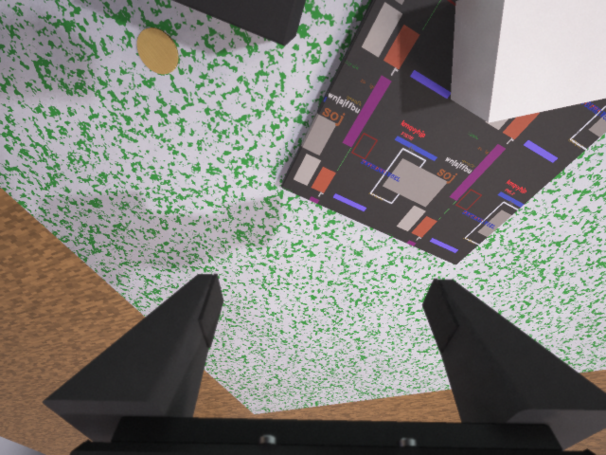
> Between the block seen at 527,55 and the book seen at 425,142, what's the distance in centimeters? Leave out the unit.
7.5
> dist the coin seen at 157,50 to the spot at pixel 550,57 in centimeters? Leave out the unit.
20.2
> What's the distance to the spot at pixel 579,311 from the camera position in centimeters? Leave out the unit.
30.0
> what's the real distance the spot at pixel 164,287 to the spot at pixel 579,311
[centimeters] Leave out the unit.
43.5
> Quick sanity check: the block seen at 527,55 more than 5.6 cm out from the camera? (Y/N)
Y.
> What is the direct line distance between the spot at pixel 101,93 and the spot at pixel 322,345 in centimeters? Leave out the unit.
32.8
